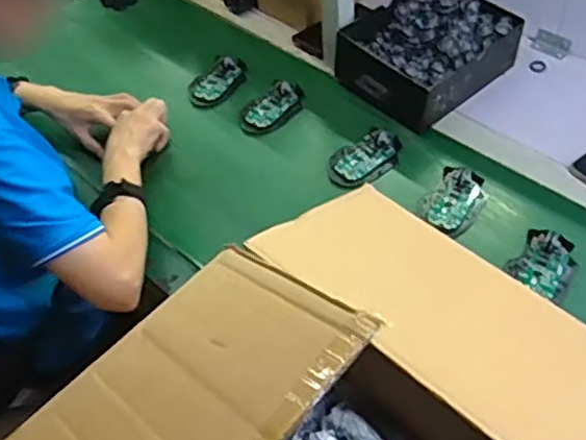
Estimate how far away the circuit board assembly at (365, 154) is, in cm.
97.1
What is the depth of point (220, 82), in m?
1.10
